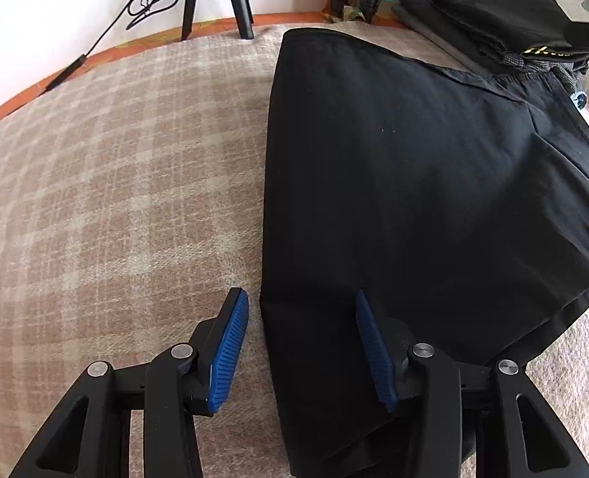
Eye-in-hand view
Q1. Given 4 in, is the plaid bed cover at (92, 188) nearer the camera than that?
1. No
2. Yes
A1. 1

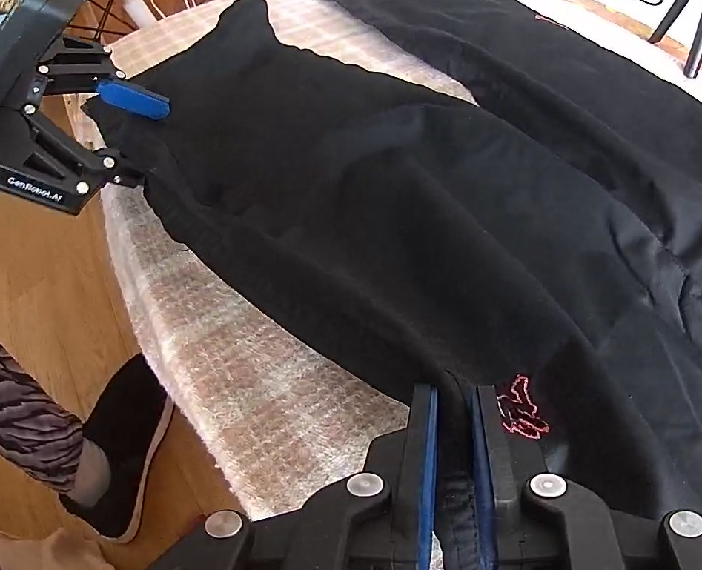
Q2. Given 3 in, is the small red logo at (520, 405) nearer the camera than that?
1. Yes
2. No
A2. 2

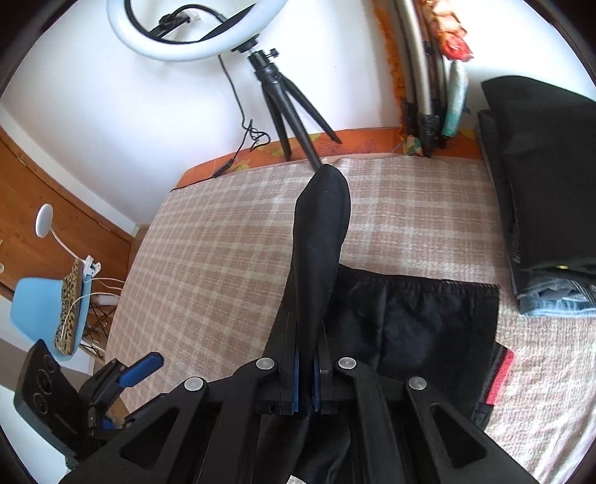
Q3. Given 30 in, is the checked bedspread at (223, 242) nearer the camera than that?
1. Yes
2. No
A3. 1

